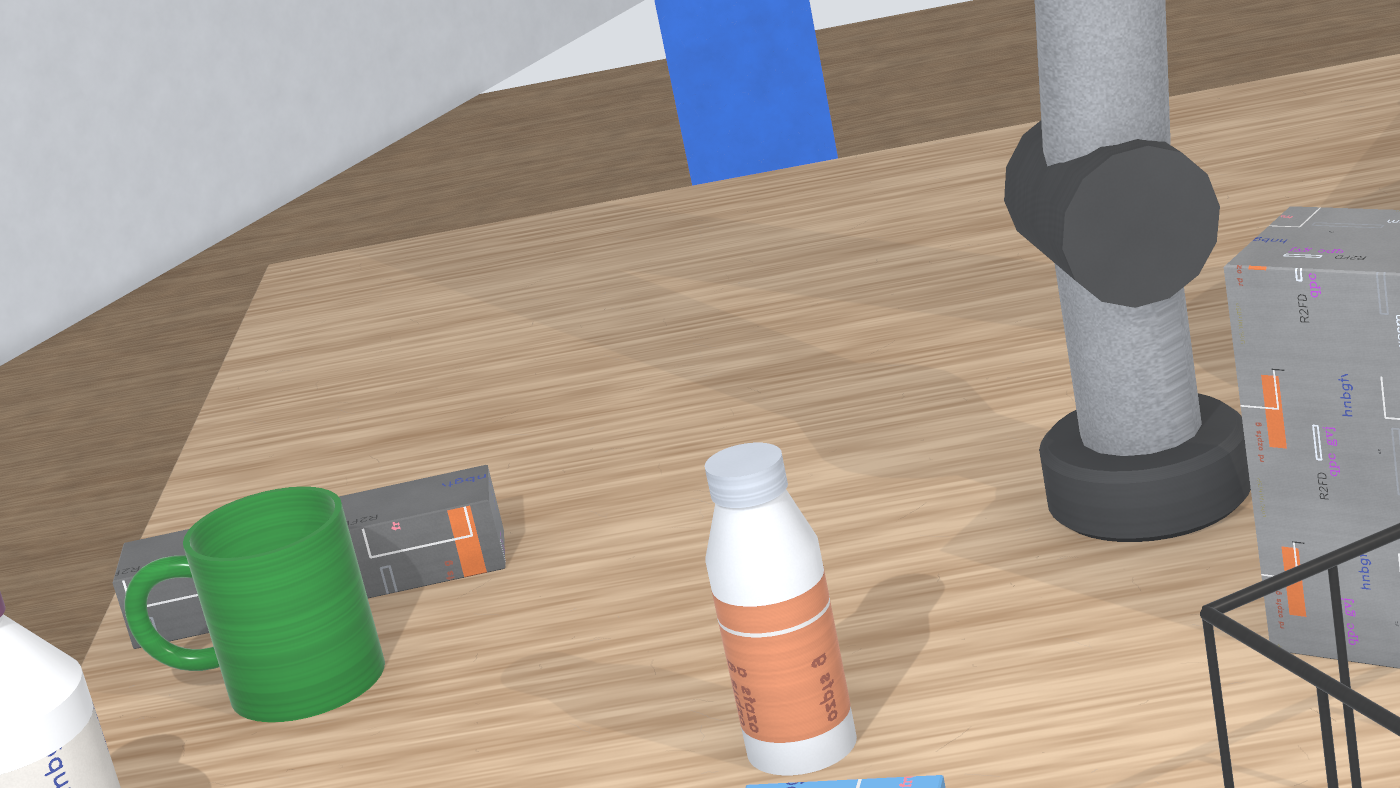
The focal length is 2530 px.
1. Do you think point <373, 683> or the bottle at <775, 616> is closer to the camera? Use a full sentence.
Of point <373, 683> and the bottle at <775, 616>, the shallower in depth is the bottle at <775, 616>.
2. what is distance of the mug at <272, 605> to the camera
(Unit: cm) Use a full sentence.
The mug at <272, 605> has a depth from the camera of 109.7 cm.
3. Say which is nearer to the lens: point <779, 751> or point <107, 418>. Use a full sentence.
Between point <779, 751> and point <107, 418>, the lens is nearest to point <779, 751>.
4. How much is the distance from point <107, 418> to the mug at <272, 605>, in cm? Use a full sentence.
The distance separating point <107, 418> and the mug at <272, 605> is roughly 304.1 cm.
5. Tell me the distance between the camera and point <935, 520>. (Unit: cm) Use a full sentence.
Point <935, 520> appears at a camera distance of 117.8 cm.
6. Depth of point <505, 538> from the viewer, in cm? Use a full sentence.
From the lens, point <505, 538> is about 125.2 cm away.
7. So how far is the bottle at <775, 616> from point <779, 751>, in cm? Use a full sentence.
Point <779, 751> lies at a distance from the bottle at <775, 616> of about 6.0 cm.
